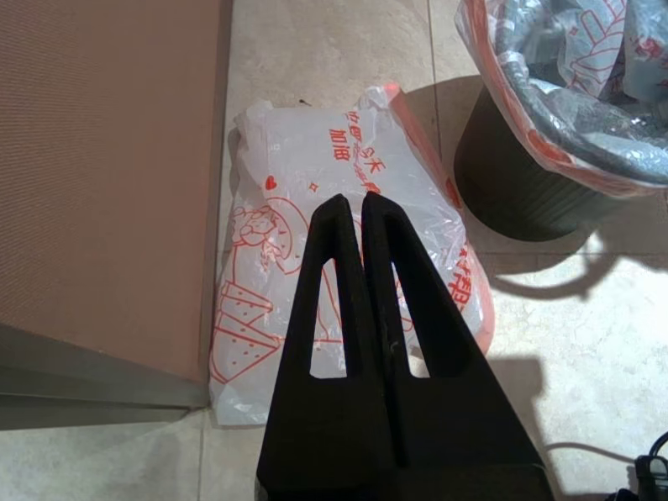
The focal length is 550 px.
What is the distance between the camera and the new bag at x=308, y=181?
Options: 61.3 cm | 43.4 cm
61.3 cm
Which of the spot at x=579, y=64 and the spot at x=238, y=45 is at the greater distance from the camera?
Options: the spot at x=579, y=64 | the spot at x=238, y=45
the spot at x=238, y=45
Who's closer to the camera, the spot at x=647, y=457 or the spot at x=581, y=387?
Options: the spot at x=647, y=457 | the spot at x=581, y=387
the spot at x=647, y=457
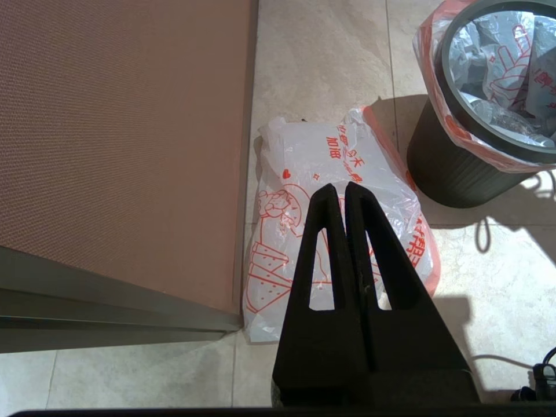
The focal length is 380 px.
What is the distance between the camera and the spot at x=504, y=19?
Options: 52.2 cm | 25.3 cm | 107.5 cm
52.2 cm
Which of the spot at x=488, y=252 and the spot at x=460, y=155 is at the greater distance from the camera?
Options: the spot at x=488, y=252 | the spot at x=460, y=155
the spot at x=488, y=252
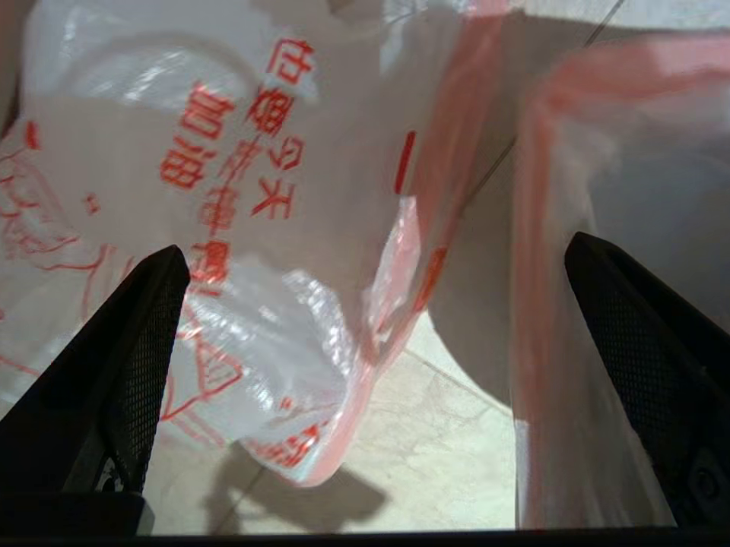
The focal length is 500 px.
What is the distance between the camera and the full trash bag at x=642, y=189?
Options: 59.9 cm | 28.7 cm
28.7 cm
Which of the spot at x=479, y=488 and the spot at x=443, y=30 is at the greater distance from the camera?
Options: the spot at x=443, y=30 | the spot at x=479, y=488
the spot at x=479, y=488
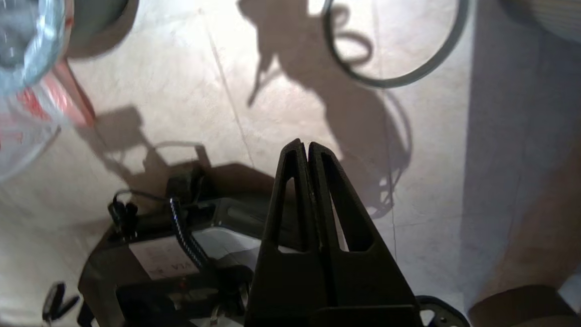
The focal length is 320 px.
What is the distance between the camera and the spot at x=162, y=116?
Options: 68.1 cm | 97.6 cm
68.1 cm
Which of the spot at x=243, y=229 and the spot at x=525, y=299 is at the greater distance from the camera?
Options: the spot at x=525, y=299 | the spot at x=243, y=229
the spot at x=525, y=299
